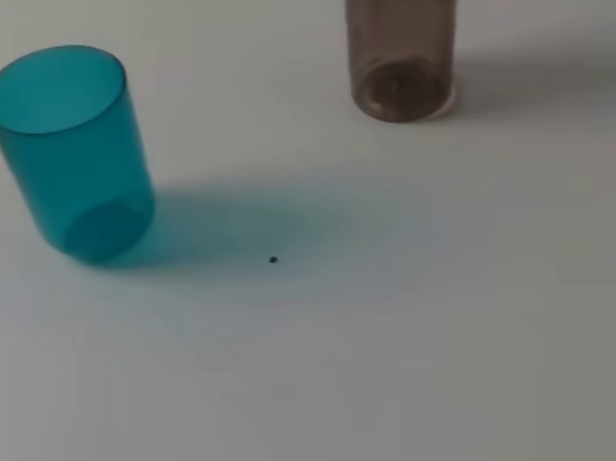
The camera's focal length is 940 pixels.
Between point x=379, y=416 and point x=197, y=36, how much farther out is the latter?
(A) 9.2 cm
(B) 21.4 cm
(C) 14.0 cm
B
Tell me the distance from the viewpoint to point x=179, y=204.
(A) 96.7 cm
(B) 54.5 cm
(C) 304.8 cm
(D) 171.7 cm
B
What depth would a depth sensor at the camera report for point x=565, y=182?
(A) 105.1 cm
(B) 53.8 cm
B
